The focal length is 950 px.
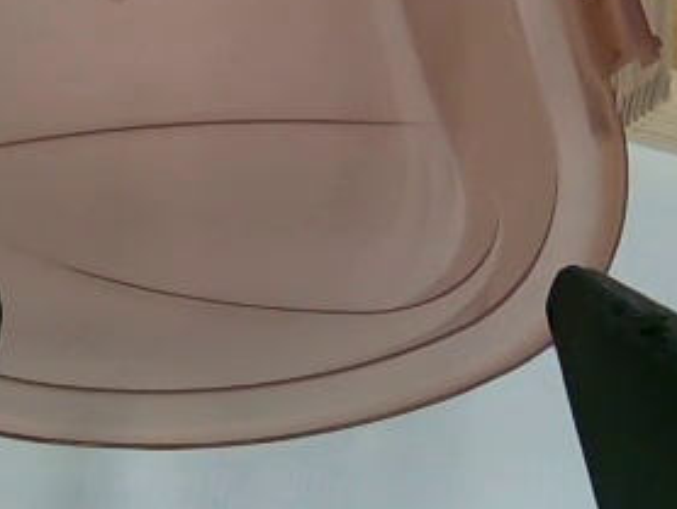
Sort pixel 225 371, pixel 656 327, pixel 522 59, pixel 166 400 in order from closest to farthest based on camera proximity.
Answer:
1. pixel 656 327
2. pixel 166 400
3. pixel 225 371
4. pixel 522 59

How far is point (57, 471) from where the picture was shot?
367 millimetres

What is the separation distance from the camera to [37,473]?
36.5cm

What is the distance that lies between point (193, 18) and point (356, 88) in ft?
0.27

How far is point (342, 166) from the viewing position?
1.411 feet

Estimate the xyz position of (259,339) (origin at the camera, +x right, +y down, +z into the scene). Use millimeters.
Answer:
(-29, 31, 354)

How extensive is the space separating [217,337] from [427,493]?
4.75 inches

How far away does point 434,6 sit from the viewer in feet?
1.42

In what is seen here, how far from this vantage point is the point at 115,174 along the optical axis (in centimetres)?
40.1

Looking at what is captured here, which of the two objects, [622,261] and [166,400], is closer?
[166,400]

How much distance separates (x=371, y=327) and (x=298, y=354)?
34 mm

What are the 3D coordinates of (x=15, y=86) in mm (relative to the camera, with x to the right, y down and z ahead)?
(-139, -72, 398)

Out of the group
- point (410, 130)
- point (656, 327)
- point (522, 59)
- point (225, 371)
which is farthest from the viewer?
point (410, 130)

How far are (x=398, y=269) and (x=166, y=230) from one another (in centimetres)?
10.0

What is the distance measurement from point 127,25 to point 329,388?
206 mm

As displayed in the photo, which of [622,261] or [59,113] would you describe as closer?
[59,113]

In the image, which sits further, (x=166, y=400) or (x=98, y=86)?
(x=98, y=86)

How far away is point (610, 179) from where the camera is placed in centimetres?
35.2

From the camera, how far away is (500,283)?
0.35 meters

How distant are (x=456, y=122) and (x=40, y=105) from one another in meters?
0.18

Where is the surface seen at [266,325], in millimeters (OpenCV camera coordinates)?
(-28, 26, 366)

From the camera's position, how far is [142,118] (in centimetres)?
41.1

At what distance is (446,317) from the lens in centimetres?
35.2
